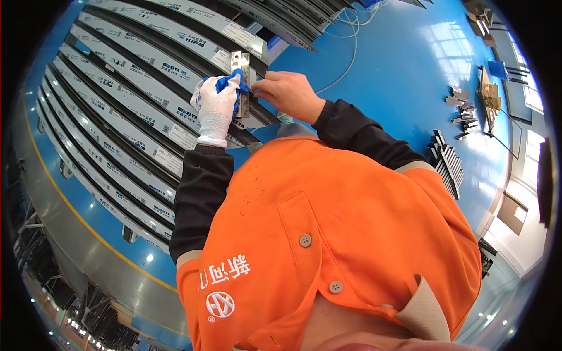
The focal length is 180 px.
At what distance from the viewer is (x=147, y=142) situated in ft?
1.054

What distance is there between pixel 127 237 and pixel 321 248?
2.261 feet

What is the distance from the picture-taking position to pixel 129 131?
0.990 ft

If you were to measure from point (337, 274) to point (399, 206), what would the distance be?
8.4cm

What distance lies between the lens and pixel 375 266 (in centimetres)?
11.8

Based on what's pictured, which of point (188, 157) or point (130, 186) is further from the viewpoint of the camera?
point (130, 186)

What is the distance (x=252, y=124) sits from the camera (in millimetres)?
341

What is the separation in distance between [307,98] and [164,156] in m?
0.322

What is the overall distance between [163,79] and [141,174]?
22.9cm

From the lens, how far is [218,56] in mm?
278

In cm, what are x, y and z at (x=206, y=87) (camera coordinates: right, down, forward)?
(-11.7, -15.4, 24.3)

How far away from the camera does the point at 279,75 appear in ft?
0.864

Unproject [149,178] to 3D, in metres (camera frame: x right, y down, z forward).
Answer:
(-0.312, -0.012, 0.348)

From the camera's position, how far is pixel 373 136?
0.260 m

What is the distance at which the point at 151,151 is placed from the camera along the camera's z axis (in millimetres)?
329

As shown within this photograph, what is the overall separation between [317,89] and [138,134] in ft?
3.725

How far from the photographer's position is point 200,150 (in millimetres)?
258

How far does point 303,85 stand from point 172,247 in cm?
35.5

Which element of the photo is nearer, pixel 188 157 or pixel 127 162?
pixel 188 157

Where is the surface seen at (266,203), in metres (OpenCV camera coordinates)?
(-0.012, 0.020, 0.172)
